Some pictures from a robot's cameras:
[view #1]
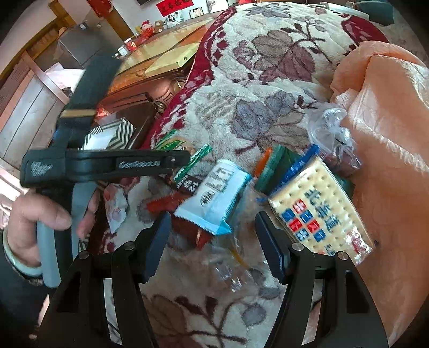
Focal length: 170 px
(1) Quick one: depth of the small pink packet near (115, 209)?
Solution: That's 20.9 cm.
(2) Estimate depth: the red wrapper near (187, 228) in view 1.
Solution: 14.5 cm from the camera.
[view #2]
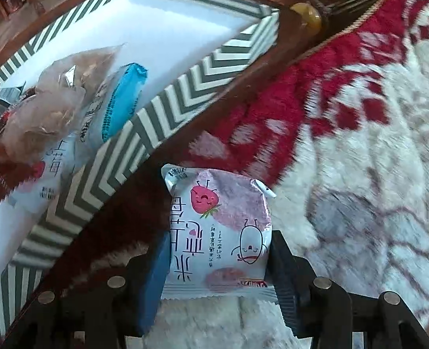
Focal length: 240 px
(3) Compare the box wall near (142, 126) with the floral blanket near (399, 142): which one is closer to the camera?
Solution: The box wall, I think.
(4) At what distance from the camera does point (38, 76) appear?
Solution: Close to 20.2 cm.
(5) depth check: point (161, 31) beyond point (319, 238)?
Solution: yes
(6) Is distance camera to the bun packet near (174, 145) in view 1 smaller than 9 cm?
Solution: no
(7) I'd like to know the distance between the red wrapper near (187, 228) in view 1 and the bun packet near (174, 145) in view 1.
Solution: Looks like 11.6 cm.
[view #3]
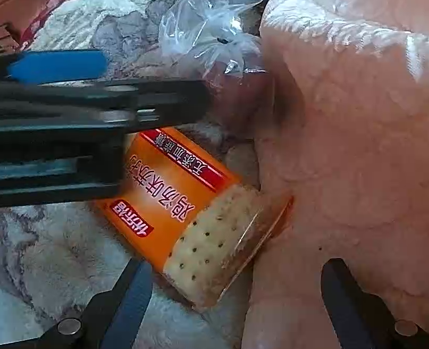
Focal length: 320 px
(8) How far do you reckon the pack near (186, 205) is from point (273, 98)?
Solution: Roughly 6.1 cm in a straight line.
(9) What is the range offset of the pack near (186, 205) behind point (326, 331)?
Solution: About 4.0 cm further away.
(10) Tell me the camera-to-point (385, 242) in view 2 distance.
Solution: It's 12.6 cm away.
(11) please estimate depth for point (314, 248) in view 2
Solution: Roughly 12.6 cm from the viewpoint.
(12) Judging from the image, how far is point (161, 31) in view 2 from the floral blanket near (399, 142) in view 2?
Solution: About 23.9 cm apart.
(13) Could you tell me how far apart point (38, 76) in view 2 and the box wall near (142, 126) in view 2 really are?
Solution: Approximately 19.5 cm.
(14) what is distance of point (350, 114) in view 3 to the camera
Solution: Estimated at 8.6 cm.
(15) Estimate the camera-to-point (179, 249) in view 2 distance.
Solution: Estimated at 10.7 cm.
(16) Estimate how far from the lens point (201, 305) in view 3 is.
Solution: The camera is 13.4 cm from point (201, 305) in view 3.
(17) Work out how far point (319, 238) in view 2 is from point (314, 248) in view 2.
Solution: They're about 0.7 cm apart.
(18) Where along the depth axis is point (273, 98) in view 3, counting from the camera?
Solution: I'd estimate 13.8 cm.
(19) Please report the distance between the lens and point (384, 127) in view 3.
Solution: It's roughly 7.0 cm from the lens.
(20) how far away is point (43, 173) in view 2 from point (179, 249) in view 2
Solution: I get 10.1 cm.
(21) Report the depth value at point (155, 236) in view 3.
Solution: That's 14.4 cm.
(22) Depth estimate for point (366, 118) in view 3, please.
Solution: Approximately 7.7 cm.
